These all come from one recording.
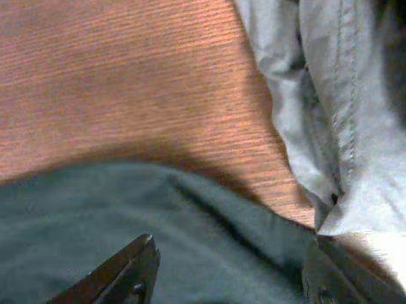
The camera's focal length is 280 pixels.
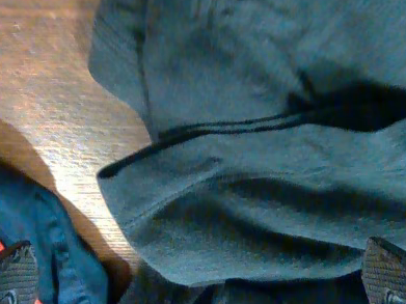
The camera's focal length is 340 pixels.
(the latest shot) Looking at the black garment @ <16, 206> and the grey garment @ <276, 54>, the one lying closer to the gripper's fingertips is the grey garment.
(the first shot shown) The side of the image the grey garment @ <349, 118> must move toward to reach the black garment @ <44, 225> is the left.
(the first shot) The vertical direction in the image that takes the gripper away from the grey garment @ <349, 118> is down.
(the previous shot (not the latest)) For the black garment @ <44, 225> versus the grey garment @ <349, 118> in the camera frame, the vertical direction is down.
